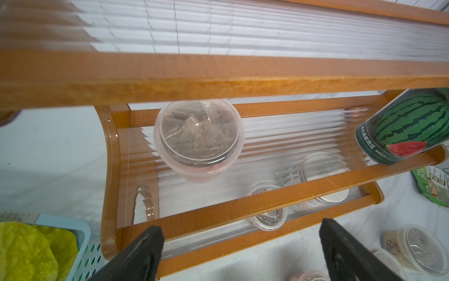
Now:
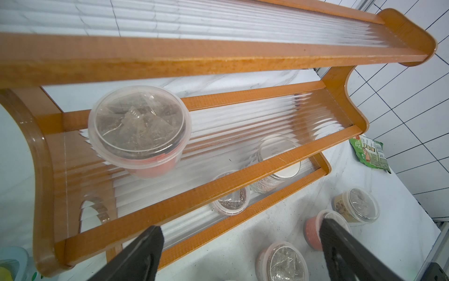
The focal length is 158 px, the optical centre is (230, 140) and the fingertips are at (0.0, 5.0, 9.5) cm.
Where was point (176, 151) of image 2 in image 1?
[227, 164]
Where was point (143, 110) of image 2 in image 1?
[201, 117]
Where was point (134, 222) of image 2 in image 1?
[180, 224]
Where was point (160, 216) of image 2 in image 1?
[203, 222]
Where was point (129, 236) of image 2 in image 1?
[174, 237]
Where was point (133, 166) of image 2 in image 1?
[187, 172]
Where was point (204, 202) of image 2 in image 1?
[245, 216]
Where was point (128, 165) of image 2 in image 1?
[183, 171]
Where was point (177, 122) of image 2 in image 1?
[230, 132]
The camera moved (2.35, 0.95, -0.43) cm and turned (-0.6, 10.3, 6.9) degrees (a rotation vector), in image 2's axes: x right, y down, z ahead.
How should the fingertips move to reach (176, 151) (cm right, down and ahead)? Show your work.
Same point in image 1: (227, 164)
Lens distortion: small
Without the rotation = (227, 164) rotated by (0.6, -10.3, -6.9) degrees = (201, 165)
Parallax in x = 201 - 176 = 25 px
Pixels from centre = 201 - 230 = -29 px
Depth = (focal length · move right - pixels from centre · move ahead) / parallax = (158 · 2.35 - (-29) · (-0.43)) / 25 = (371.3 - 12.47) / 25 = 358.83 / 25 = 14.4 cm
Right of the camera = (x - centre x) · depth / focal length = (176 - 230) · 14.4 / 158 = -4.9 cm
Down from the camera = (y - centre y) · depth / focal length = (151 - 140) · 14.4 / 158 = 1.0 cm
From the fingertips = (right, down, depth) - fingertips = (-4.9, 1.0, 14.4) - (0.0, 5.0, 9.5) = (-4.9, -4.0, 4.9) cm
Between the fingers? no
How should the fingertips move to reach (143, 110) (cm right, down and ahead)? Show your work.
Same point in image 1: (201, 117)
Lens distortion: small
Without the rotation = (201, 117) rotated by (0.6, -10.3, -6.9) degrees = (167, 120)
Parallax in x = 167 - 143 = 24 px
Pixels from centre = 167 - 230 = -63 px
Depth = (focal length · move right - pixels from centre · move ahead) / parallax = (158 · 2.35 - (-63) · (-0.43)) / 24 = (371.3 - 27.09) / 24 = 344.21 / 24 = 14.3 cm
Right of the camera = (x - centre x) · depth / focal length = (143 - 230) · 14.3 / 158 = -7.9 cm
Down from the camera = (y - centre y) · depth / focal length = (110 - 140) · 14.3 / 158 = -2.7 cm
From the fingertips = (right, down, depth) - fingertips = (-7.9, -2.7, 14.3) - (0.0, 5.0, 9.5) = (-7.9, -7.7, 4.8) cm
Between the fingers? no
